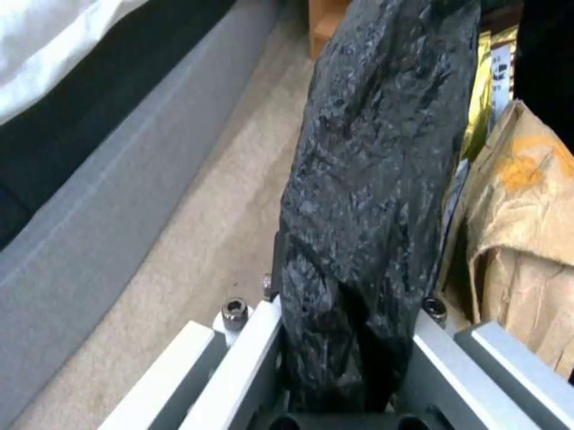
Query: What's the camera's distance to pixel x=81, y=379? I need it in millimetres.
Result: 499
Query: Next: pixel x=251, y=79 or pixel x=107, y=107, which is closer to the camera?
Result: pixel x=107, y=107
Query: Please verify whether the lens is less than 800 mm from pixel x=99, y=402.
Result: Yes
Query: If you measured straight from pixel x=177, y=265 to pixel x=251, y=79 with a ruler, what would you get? I need it in millimetres.
Result: 453
Query: Find the distance between pixel x=77, y=217 and the camera. I need it in millimetres.
Result: 448
Query: Please determine how far apart pixel x=99, y=402 and pixel x=107, y=107 are. I need it in millimetres.
Result: 363
Query: Range to pixel x=97, y=364? I need it in millimetres.
Result: 508
Query: Say how far pixel x=77, y=217 is from pixel x=97, y=364. I need it in millimetres.
Result: 201
